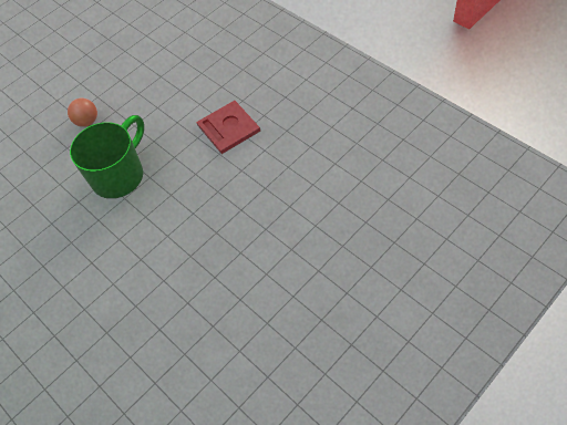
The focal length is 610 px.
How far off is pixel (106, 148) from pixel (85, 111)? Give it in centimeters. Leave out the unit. 6.7
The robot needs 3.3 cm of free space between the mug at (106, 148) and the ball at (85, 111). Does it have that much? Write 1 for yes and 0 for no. 1
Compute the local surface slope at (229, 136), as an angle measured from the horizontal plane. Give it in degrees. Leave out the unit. 1
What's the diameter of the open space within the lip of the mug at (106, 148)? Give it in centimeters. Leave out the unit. 7.4
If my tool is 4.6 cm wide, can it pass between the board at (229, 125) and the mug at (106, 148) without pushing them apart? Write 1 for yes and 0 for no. 1
